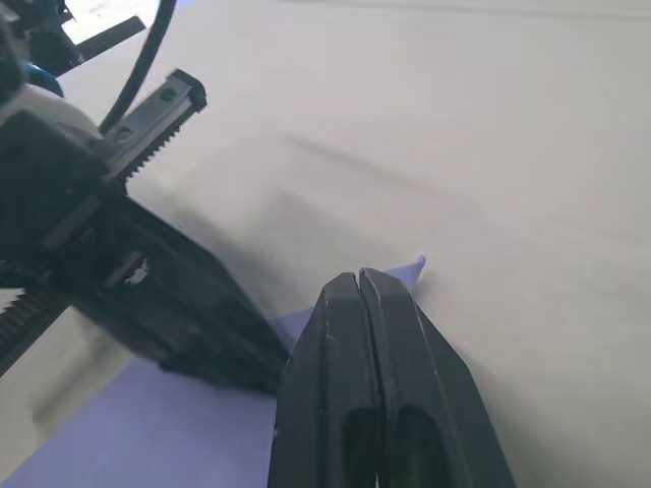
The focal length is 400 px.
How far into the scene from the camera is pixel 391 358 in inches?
2.46

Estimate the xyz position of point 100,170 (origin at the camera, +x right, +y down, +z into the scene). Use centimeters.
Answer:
(-6.6, -2.1, 11.7)

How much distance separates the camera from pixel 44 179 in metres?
0.109

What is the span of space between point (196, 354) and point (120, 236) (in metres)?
0.043

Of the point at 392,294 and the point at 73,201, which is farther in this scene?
the point at 73,201

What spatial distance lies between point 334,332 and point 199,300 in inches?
2.19

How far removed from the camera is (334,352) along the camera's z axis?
0.064 m

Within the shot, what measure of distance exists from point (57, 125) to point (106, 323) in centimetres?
5.8

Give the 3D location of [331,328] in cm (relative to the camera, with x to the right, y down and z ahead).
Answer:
(0.1, 1.5, 6.8)

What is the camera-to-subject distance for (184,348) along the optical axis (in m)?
0.110

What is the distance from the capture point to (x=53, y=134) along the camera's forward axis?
0.108 m

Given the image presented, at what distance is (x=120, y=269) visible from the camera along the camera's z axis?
0.119m

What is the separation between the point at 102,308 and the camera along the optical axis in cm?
11.6

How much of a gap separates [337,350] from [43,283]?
101mm

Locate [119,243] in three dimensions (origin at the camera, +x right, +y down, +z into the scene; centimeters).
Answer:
(-6.2, 0.1, 12.0)

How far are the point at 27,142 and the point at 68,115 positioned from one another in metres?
0.022

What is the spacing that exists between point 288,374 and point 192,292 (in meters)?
0.056

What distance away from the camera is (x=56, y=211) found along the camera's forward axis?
11.2 centimetres

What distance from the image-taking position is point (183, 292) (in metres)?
0.112

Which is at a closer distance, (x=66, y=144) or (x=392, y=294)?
(x=392, y=294)
